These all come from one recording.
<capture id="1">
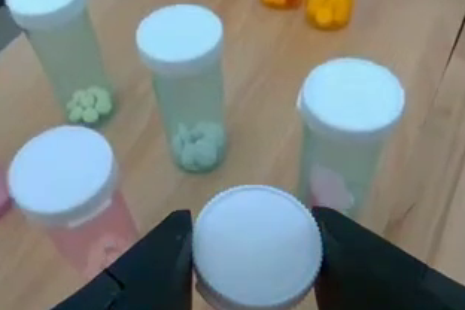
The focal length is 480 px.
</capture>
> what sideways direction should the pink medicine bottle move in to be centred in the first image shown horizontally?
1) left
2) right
2) right
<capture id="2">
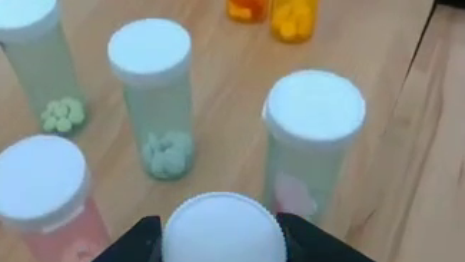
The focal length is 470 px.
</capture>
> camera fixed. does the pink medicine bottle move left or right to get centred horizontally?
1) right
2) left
1) right
